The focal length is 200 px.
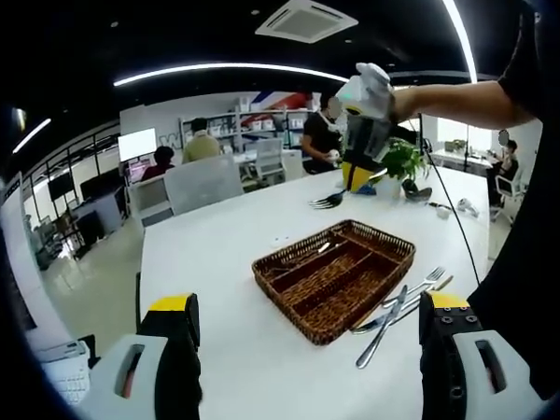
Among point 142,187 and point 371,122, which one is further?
point 142,187

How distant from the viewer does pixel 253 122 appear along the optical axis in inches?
209.83

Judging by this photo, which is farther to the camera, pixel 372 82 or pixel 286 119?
pixel 286 119

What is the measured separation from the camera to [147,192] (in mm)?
1805

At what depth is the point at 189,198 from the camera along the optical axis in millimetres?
1080

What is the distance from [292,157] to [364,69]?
3.101 meters

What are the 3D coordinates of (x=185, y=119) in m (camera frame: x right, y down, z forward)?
(-2.675, -2.483, 4.578)

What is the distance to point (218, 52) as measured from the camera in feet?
8.608

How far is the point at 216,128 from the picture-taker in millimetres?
5023

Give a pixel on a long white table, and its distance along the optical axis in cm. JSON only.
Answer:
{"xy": [227, 253], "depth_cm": 59.7}

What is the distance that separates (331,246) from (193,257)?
438mm

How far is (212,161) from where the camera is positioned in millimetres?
1145

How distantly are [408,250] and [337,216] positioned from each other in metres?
0.350

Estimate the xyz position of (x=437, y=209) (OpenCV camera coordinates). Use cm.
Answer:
(65.9, -0.4, 63.7)

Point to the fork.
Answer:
(331, 200)

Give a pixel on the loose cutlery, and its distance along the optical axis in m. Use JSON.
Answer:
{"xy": [399, 304], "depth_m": 0.317}

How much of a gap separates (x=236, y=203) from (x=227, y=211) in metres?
0.106

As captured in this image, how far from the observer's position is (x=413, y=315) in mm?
281

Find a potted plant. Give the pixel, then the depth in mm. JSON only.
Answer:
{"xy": [399, 164], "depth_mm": 706}

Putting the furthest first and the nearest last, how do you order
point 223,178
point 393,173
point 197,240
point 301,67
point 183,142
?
point 183,142, point 301,67, point 223,178, point 393,173, point 197,240

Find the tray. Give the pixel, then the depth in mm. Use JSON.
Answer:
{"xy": [337, 279], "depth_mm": 389}

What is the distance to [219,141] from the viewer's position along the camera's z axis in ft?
17.200
